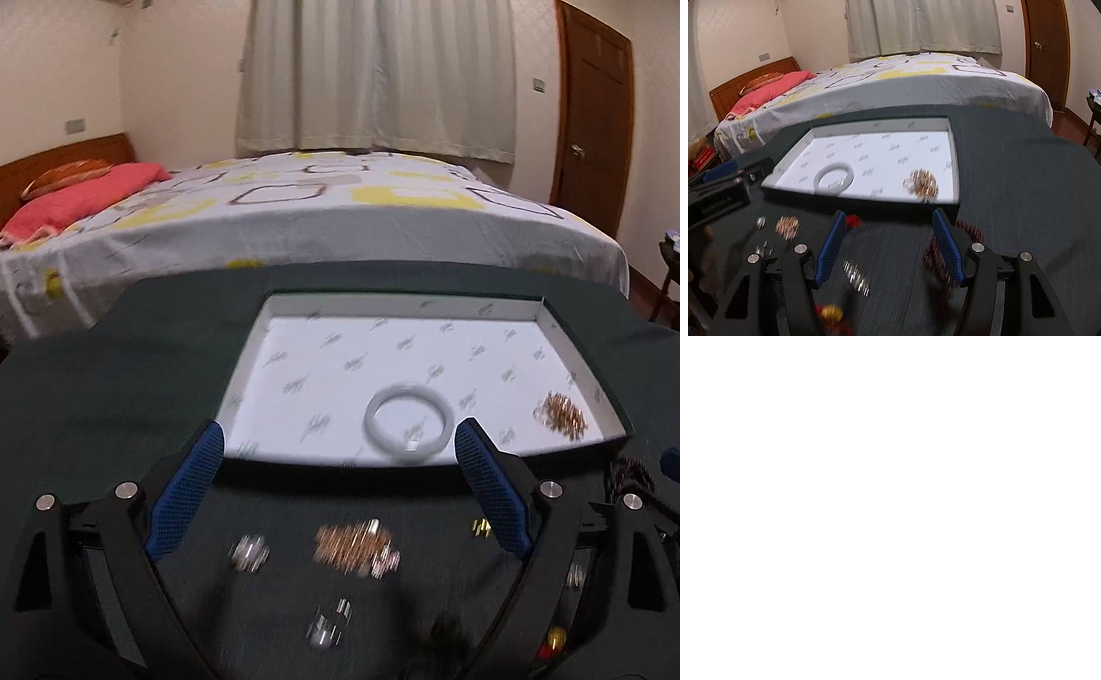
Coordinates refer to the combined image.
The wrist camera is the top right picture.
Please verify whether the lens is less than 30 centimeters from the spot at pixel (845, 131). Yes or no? No
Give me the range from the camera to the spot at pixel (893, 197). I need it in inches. ~9 inches
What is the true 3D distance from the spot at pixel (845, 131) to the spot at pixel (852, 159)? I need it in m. ~0.11 meters
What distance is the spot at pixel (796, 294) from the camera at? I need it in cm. ~4 centimeters
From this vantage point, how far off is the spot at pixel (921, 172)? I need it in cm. ~25 centimeters
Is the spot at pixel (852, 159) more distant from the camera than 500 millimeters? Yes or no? No
